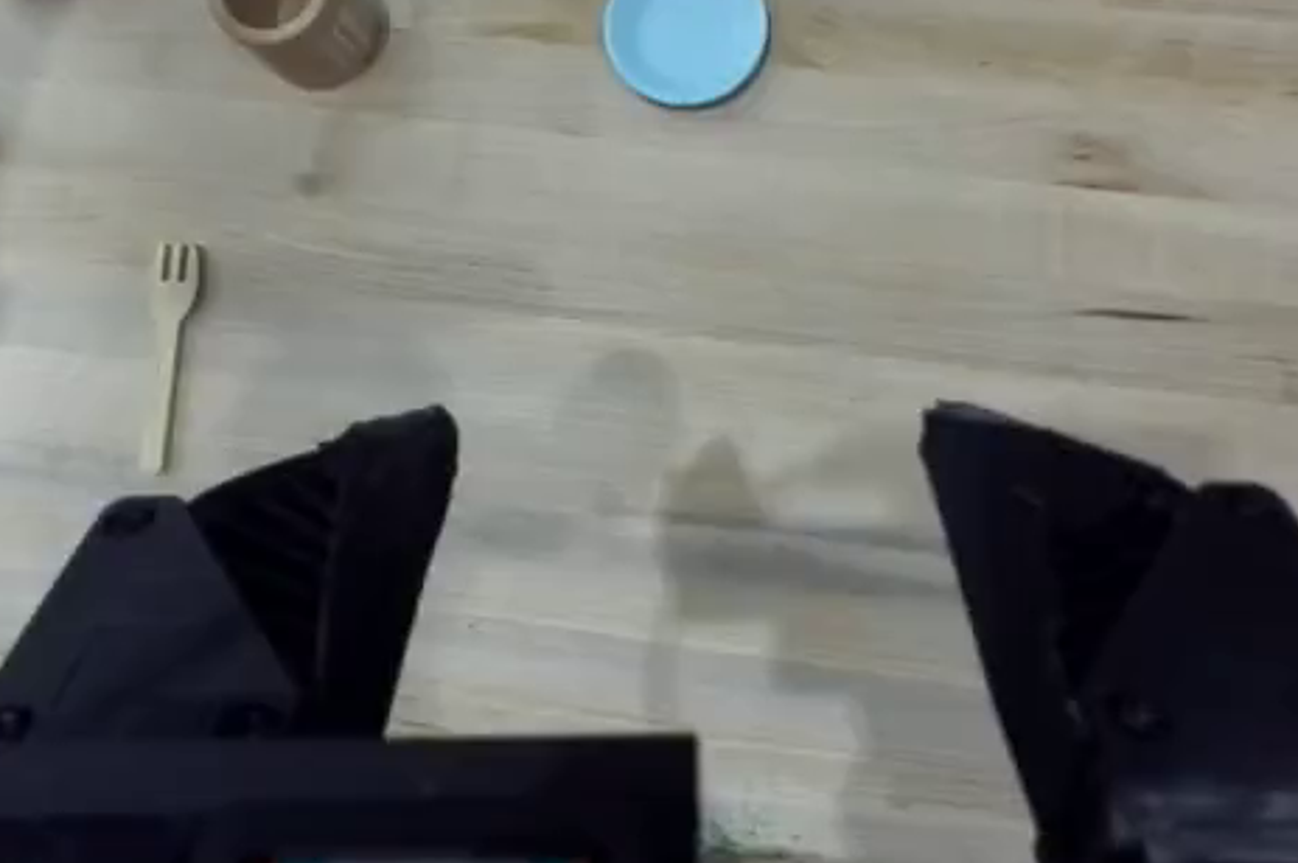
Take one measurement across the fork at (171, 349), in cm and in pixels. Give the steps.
True size ~ 10.6 cm
Edges: (166, 459), (176, 246)
Size in pixels = sqrt((176 - 166)**2 + (459 - 246)**2) = 213 px
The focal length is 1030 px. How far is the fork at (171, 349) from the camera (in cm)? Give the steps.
Distance from the camera = focal length * true size / size in pixels = 1030 * 10.6 / 213 = 51.3 cm
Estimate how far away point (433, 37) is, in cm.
51.5
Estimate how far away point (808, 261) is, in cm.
49.1
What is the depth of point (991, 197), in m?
0.489
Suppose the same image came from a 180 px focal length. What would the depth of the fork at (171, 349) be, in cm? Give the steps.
Distance from the camera = focal length * true size / size in pixels = 180 * 10.6 / 213 = 9.0 cm
